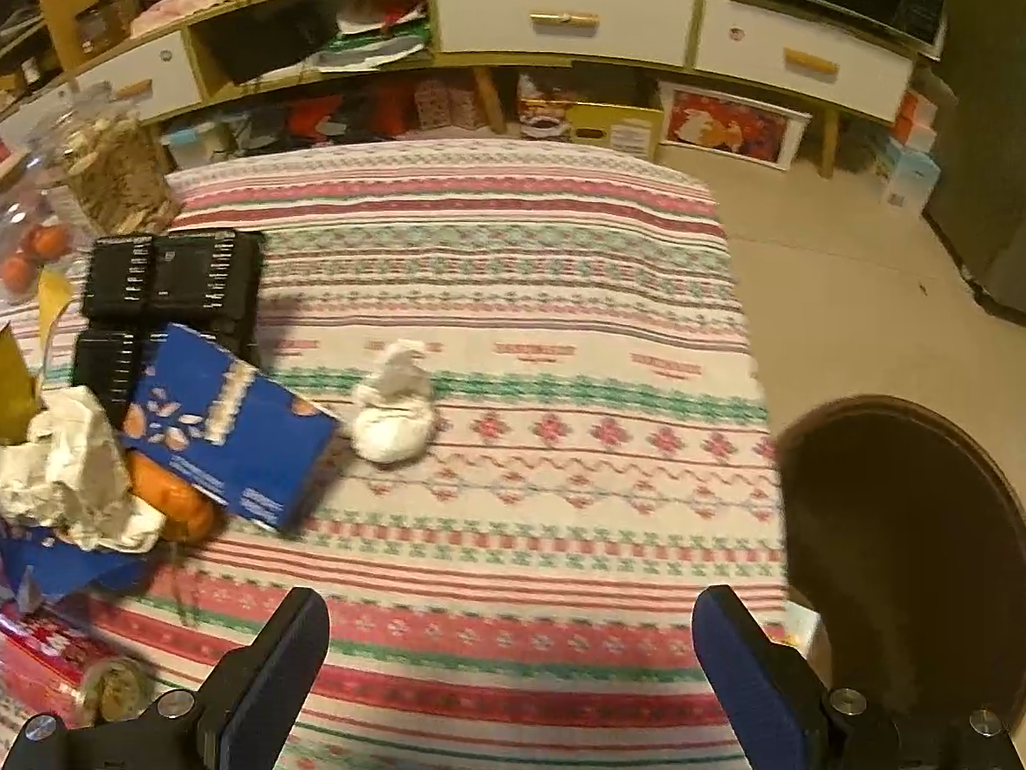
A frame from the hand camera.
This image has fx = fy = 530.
<question>Width of the white tissue ball at (x=394, y=410) please. [mm]</question>
<answer>38 millimetres.</answer>
<question>What is the direct line distance between the low cabinet at (x=570, y=24) and the round brown stool at (x=917, y=544) (mm)?</question>
<answer>969 millimetres.</answer>
<question>Tell me the distance between the camera and the white tissue ball at (x=394, y=410). [mm]</question>
<answer>234 millimetres.</answer>
<question>If I'm looking through this camera, how far away is the low cabinet at (x=570, y=24) (mm)?</question>
<answer>737 millimetres.</answer>
